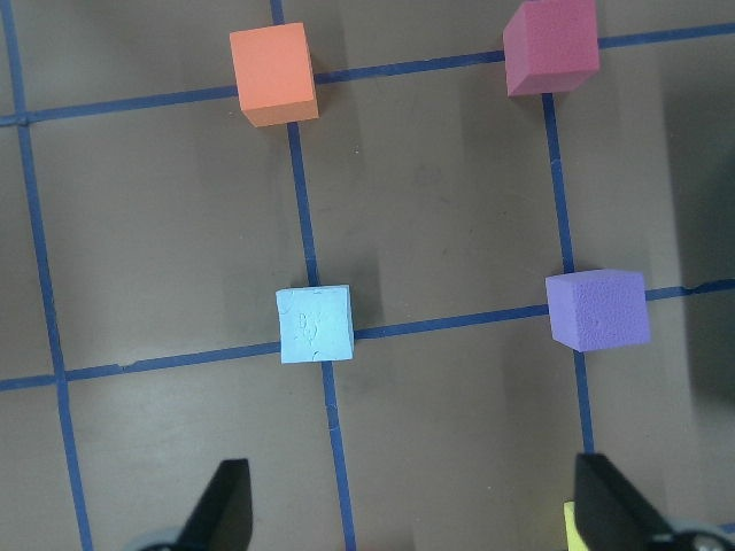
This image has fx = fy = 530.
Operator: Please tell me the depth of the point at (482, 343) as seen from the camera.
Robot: 50.1 centimetres, roughly.
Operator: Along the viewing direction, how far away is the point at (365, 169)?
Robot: 49.0 centimetres, roughly.
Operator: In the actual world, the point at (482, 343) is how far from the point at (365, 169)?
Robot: Around 19.6 centimetres.
